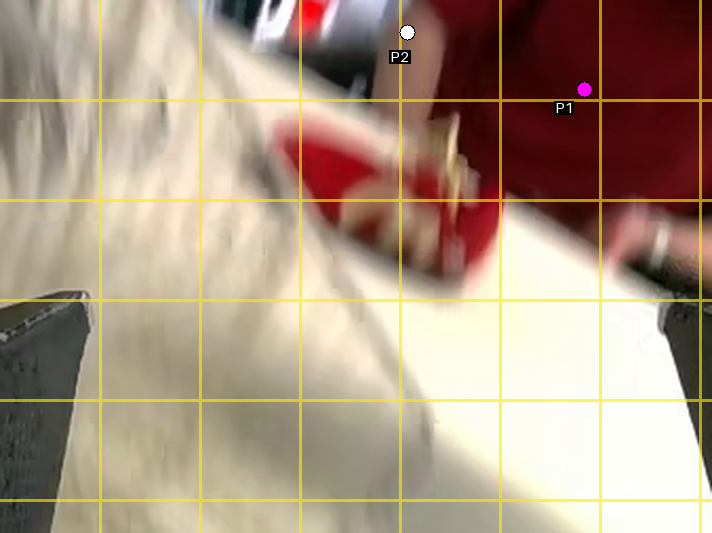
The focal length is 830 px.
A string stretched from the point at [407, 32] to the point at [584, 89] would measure 212 millimetres.
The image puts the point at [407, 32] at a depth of 890 millimetres.
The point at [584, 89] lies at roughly 939 millimetres from the camera.
